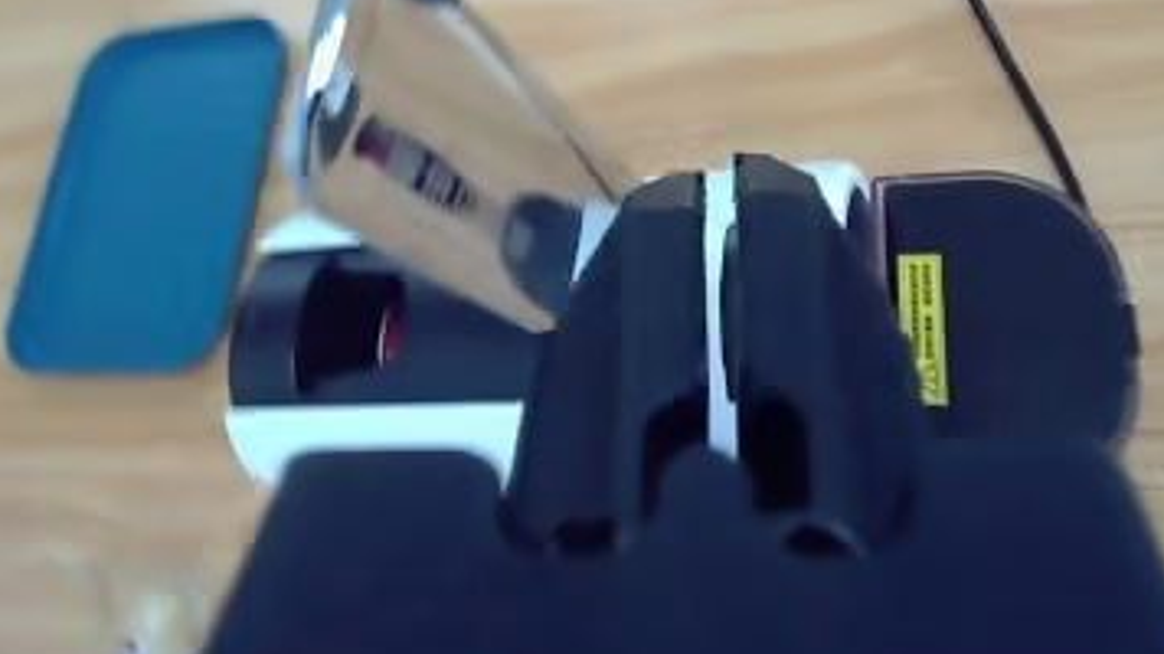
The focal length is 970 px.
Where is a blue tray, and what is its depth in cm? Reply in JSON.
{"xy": [161, 152], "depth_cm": 64.0}
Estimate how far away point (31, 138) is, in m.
0.686
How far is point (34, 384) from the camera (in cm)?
60.7
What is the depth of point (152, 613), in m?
0.525
